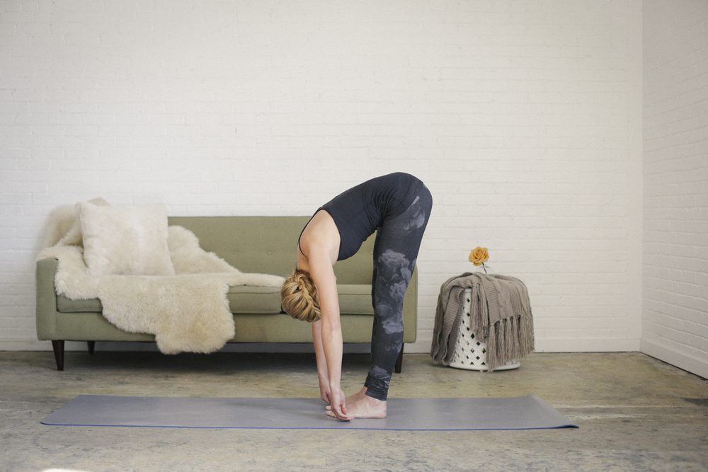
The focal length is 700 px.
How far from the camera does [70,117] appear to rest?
5004 mm

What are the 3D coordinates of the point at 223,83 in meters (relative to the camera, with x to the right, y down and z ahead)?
(-0.94, -1.10, 5.03)

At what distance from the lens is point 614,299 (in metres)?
5.11

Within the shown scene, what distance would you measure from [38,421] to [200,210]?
2.25m

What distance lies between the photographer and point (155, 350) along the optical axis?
4938 millimetres

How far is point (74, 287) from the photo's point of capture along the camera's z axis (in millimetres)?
4090

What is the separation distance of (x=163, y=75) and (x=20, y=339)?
7.00 feet

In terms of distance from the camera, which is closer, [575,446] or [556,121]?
[575,446]

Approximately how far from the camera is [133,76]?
197 inches

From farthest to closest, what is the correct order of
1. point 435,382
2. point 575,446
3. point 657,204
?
point 657,204, point 435,382, point 575,446

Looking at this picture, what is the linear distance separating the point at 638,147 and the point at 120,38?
3.83 m

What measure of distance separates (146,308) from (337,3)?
255 centimetres

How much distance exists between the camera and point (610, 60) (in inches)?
201

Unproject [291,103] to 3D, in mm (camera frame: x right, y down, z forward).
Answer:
(-451, -952, 5043)

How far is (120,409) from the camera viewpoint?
3264mm

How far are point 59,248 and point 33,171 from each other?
948mm

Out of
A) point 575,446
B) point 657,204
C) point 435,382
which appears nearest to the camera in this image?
point 575,446

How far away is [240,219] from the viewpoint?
4867 millimetres

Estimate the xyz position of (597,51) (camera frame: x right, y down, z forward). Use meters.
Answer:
(1.77, -1.34, 5.10)

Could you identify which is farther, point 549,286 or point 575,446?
point 549,286

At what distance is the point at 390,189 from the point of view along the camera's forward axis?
309 centimetres

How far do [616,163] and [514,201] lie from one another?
2.62 feet

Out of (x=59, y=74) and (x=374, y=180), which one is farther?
(x=59, y=74)
